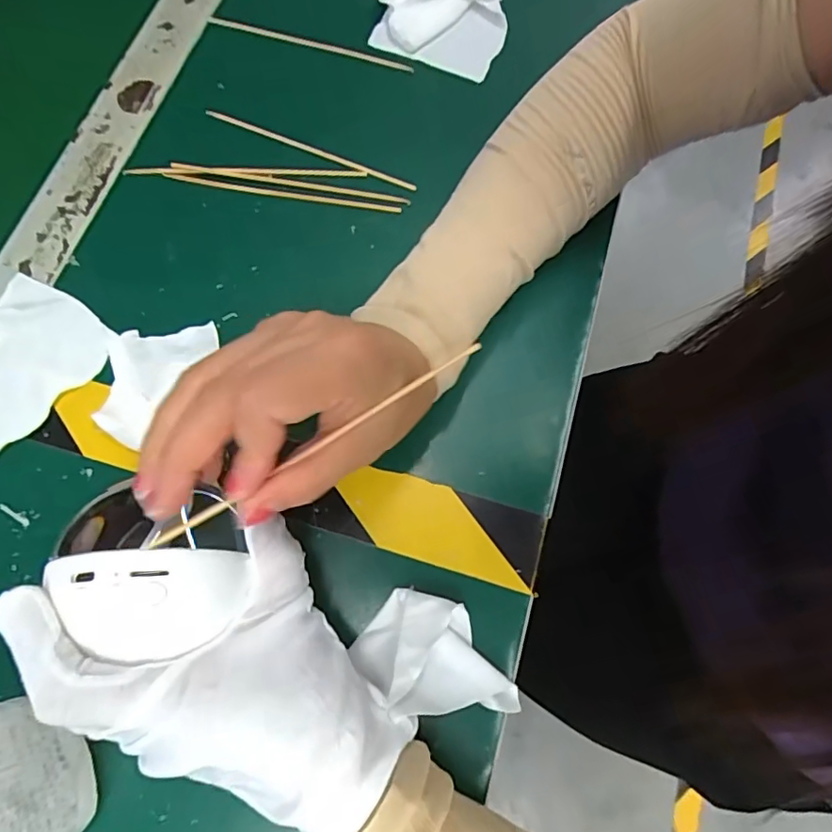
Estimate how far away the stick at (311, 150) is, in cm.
34.7
